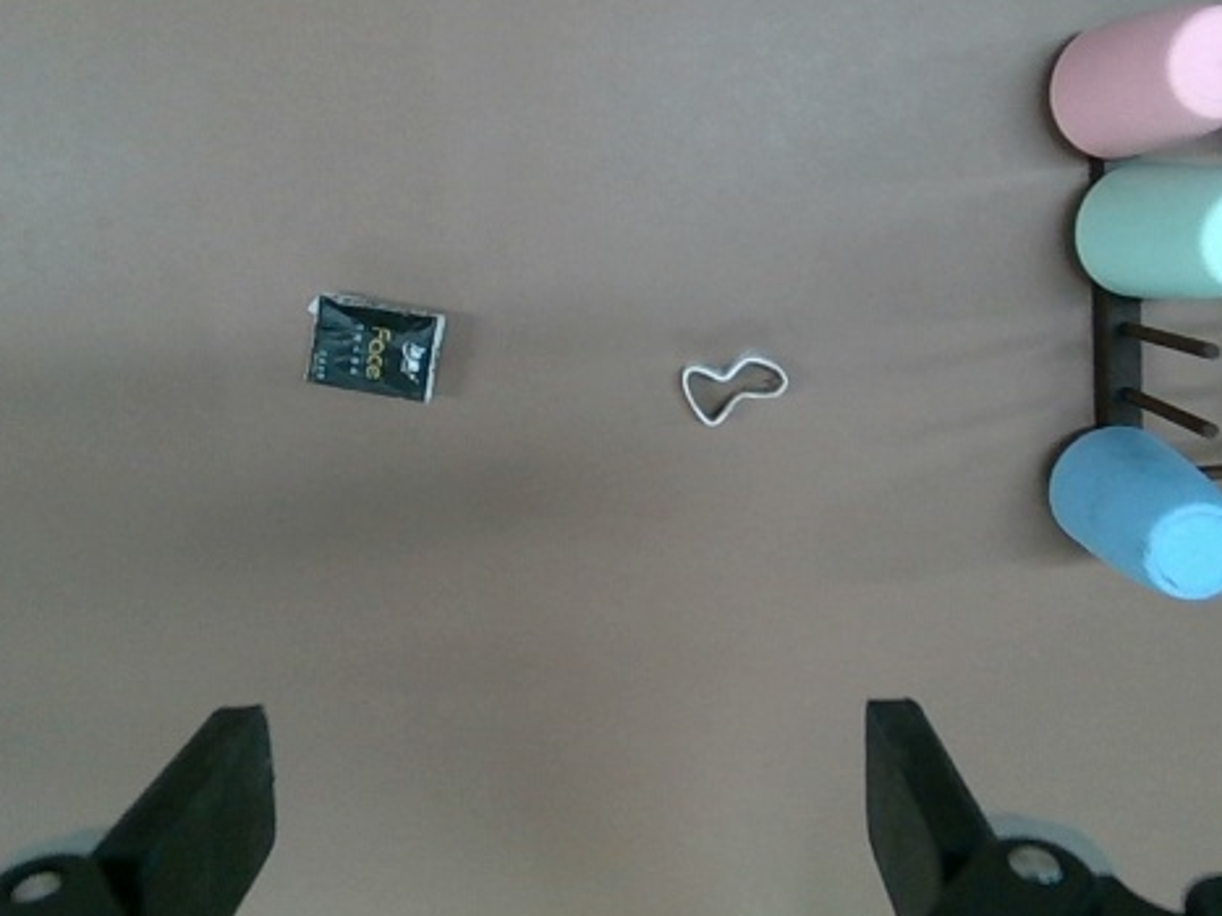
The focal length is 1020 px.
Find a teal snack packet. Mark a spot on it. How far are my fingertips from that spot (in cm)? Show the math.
Where the fingertips would meet: pixel (570, 721), depth ≈ 16.4 cm
Teal snack packet: pixel (372, 346), depth ≈ 61.2 cm
Ahead = object depth − fingertip depth = 61.2 − 16.4 = 44.8 cm
Right of the fingertips ≈ -14.9 cm
Down from the fingertips ≈ -6.3 cm
Straight-line distance = √(ahead² + right² + down²) = √(44.8² + (-14.9)² + (-6.3)²) = 47.6 cm
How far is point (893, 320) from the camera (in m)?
0.614
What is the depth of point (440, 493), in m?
0.637
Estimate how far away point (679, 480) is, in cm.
63.4
